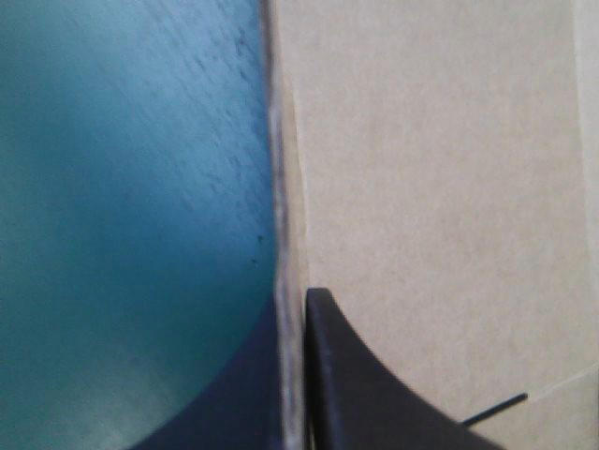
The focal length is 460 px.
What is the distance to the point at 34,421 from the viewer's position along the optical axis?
0.252 m

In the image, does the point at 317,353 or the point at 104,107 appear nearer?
the point at 317,353

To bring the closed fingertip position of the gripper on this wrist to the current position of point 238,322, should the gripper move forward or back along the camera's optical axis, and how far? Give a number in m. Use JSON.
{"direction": "forward", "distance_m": 0.141}

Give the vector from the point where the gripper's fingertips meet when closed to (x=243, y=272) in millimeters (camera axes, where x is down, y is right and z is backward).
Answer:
(9, -31, -144)

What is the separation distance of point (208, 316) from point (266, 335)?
0.586 ft

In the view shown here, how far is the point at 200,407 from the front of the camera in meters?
0.069

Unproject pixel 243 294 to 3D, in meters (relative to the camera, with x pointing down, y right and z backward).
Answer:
(0.053, -0.029, -0.263)

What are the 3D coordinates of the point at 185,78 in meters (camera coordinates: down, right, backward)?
(-0.073, -0.065, -0.274)

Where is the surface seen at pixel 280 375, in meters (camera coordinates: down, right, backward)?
(0.029, -0.003, -0.078)

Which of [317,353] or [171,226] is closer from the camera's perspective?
[317,353]

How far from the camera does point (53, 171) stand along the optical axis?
26.5cm

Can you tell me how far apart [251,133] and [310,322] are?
0.621 ft

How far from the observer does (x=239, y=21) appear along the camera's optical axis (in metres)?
0.278

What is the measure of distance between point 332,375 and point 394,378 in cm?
1.0

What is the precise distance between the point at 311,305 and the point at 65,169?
0.214m

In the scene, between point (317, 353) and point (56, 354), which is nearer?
point (317, 353)

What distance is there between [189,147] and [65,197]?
74mm

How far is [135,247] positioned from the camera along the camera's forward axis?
0.263 metres

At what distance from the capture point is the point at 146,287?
0.261 metres

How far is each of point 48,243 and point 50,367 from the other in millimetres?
67

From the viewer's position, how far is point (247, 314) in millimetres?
261

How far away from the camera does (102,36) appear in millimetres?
273

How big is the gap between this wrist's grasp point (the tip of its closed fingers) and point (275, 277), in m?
0.143

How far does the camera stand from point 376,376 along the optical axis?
0.077 m

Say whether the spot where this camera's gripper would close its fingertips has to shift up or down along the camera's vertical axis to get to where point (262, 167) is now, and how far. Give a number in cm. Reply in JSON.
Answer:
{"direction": "up", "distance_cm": 5.2}
